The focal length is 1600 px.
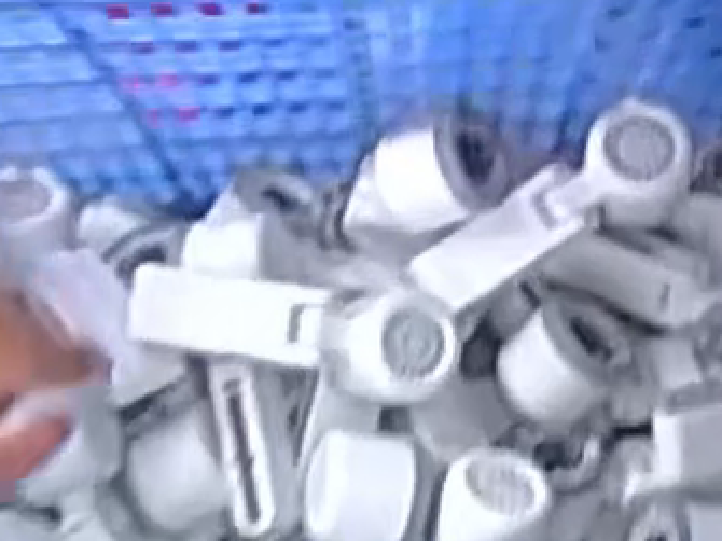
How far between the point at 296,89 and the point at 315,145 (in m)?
0.109

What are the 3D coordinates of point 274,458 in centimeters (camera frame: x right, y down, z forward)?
(-4.4, 9.7, 84.5)

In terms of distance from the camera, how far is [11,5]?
2.139 feet

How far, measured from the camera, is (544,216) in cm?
83.3

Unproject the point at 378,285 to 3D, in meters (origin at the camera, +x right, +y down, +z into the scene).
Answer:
(0.010, 0.008, 0.877)

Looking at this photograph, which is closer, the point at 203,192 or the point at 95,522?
the point at 95,522

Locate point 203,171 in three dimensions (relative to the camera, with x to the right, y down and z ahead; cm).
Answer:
(-9.2, -5.8, 94.3)

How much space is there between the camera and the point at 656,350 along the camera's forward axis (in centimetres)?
86.6

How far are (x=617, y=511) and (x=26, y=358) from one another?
0.400 metres

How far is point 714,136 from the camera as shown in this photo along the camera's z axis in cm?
88.5

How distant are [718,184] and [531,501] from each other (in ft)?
0.682

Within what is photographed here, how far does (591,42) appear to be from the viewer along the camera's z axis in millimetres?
731

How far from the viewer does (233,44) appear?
2.327 ft

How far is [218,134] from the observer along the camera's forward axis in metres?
0.870

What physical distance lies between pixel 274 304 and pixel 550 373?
150 millimetres

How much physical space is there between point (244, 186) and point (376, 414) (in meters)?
0.148

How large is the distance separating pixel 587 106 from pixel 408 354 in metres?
0.166

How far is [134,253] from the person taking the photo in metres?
0.903

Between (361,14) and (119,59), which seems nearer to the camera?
(361,14)

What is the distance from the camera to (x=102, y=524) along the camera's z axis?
82.8 cm

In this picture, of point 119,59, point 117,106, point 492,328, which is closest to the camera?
point 119,59

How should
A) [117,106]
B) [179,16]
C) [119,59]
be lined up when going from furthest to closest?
[117,106] > [119,59] > [179,16]

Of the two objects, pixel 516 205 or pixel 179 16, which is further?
pixel 516 205
